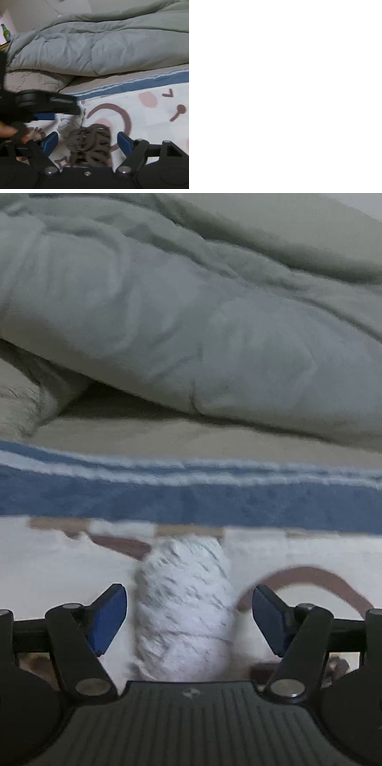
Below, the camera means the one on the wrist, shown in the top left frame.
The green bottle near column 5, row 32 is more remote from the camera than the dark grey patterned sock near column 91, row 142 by 69.9 cm.
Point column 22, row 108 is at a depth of 12.6 cm.
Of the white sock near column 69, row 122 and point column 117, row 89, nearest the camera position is the white sock near column 69, row 122.
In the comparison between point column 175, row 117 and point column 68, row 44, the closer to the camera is point column 175, row 117.
